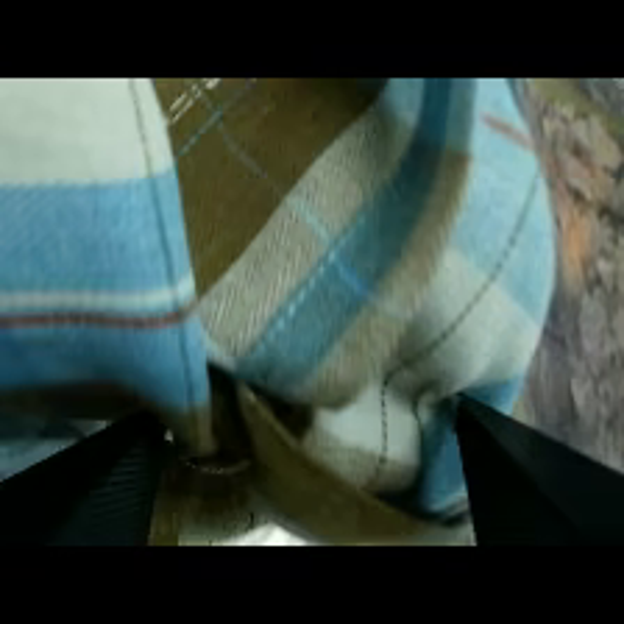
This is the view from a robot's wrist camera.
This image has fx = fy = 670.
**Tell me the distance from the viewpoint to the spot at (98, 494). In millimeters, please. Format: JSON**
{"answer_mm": 106}

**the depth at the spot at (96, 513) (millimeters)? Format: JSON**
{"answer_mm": 105}

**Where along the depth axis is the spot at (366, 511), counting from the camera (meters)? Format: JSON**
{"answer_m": 0.119}

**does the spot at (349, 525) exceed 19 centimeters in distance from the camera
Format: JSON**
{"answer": false}

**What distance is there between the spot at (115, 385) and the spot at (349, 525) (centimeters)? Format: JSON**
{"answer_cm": 4.8}

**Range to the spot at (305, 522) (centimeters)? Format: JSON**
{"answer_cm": 11.7}

